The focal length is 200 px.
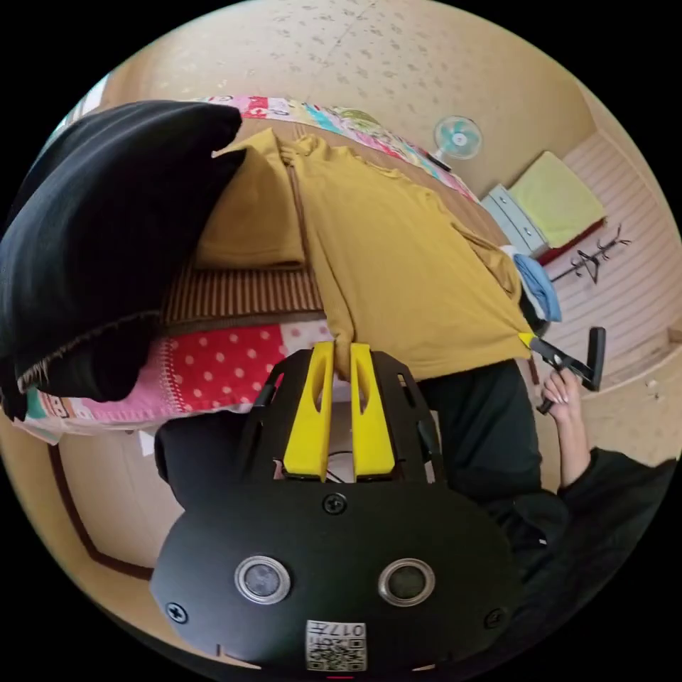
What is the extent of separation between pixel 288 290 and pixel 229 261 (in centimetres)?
7.5

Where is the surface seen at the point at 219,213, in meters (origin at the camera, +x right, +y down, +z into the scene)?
(-0.152, -0.163, 0.180)

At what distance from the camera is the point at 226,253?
0.182 metres

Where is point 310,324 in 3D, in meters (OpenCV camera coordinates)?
(-0.037, -0.027, 0.212)

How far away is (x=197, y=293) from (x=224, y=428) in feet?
0.508

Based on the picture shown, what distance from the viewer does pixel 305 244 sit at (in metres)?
0.235

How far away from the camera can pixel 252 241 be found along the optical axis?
7.79 inches

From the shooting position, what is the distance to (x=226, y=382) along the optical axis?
0.573 feet

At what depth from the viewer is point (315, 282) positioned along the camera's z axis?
22.4 cm

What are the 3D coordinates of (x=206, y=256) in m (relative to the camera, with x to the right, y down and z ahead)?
(-0.148, -0.099, 0.171)

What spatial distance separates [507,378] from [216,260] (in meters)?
0.582

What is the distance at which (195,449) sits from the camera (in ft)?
0.577

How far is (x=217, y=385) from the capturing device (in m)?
0.171

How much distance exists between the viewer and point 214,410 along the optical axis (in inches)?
7.05

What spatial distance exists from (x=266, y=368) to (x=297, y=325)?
5.4 cm

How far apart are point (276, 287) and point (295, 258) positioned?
4.3cm

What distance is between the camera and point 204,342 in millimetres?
167

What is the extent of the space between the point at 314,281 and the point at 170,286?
0.165 metres
